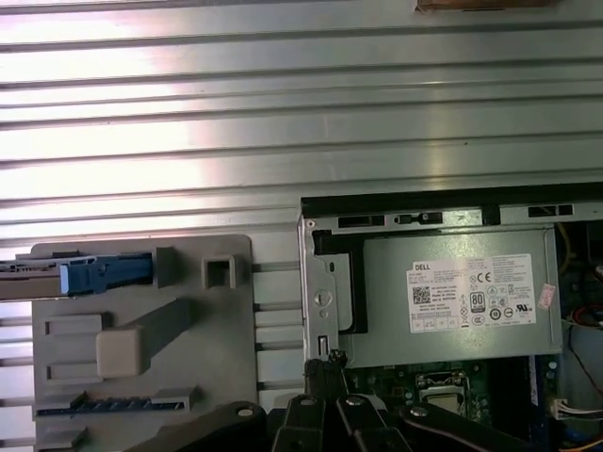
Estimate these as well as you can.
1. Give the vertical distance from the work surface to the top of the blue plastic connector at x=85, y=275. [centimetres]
It reaches 16.3 centimeters.
